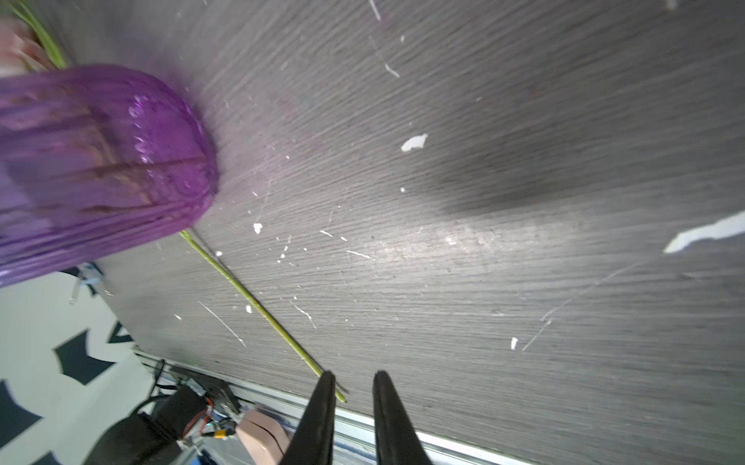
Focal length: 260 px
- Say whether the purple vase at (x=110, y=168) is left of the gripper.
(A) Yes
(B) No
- (A) Yes
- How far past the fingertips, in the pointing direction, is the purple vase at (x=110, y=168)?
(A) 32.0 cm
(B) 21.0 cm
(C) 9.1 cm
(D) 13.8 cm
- (C) 9.1 cm
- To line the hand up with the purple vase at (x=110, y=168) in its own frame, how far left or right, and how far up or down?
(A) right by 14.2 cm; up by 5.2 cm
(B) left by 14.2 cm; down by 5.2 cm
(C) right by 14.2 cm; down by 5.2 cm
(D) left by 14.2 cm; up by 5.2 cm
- (D) left by 14.2 cm; up by 5.2 cm
